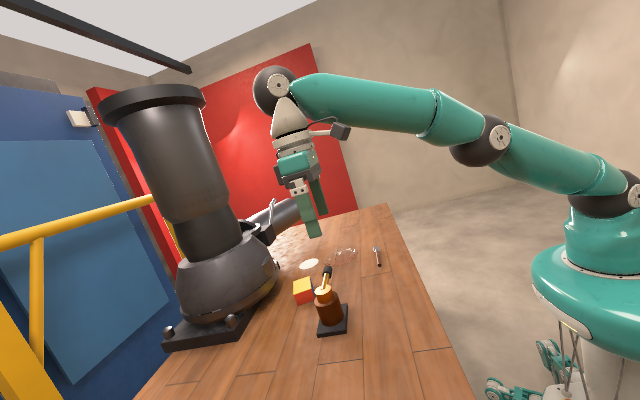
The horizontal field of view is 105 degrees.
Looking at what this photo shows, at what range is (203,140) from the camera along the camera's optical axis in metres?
0.92

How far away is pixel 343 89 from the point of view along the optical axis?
39.1cm

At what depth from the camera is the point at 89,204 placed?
1.61m

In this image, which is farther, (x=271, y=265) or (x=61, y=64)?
(x=61, y=64)

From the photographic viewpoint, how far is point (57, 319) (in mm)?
1313

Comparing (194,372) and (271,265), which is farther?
(271,265)

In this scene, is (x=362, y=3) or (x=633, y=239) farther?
(x=362, y=3)

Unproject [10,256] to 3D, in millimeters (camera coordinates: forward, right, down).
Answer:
(1211, -1503, 274)

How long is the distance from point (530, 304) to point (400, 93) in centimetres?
186.2

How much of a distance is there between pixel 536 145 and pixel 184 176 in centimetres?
95.8

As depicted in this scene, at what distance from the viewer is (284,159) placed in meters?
0.38

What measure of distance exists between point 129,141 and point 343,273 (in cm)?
92.0

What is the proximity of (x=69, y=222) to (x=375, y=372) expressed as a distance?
1682 millimetres

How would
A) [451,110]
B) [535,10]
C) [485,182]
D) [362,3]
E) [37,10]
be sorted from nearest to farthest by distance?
1. [451,110]
2. [37,10]
3. [535,10]
4. [362,3]
5. [485,182]

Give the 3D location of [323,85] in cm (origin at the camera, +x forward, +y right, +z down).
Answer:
(38.4, 0.5, -17.6)

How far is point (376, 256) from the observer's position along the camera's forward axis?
1067 millimetres

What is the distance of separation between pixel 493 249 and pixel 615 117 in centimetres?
150.7

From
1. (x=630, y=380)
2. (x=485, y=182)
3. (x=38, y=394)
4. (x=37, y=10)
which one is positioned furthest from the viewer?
(x=485, y=182)

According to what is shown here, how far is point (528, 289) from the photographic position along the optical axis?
5.550ft

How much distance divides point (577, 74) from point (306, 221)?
11.137 feet

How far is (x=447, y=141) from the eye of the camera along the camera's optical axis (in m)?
0.46

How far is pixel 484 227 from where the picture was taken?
2.67m

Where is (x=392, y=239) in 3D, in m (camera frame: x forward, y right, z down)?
(1.212, 0.352, 0.192)
